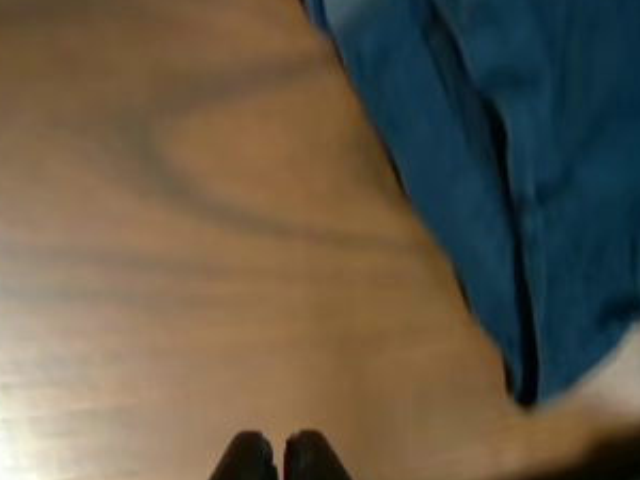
What's the camera-distance offset of the surface at [446, 169] beyond the surface at [286, 118] in inches? Approximately 1.7 in
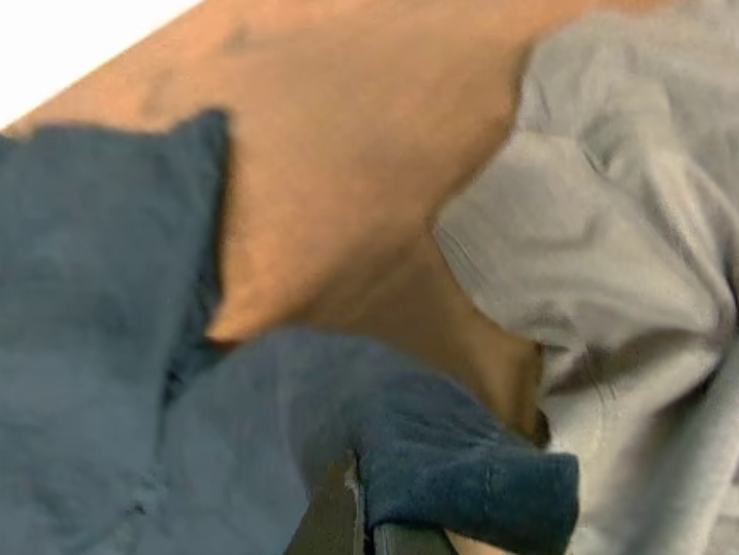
What's the camera-distance offset of the surface at [272, 55] beyond the surface at [287, 245] in inches? Approximately 2.4 in
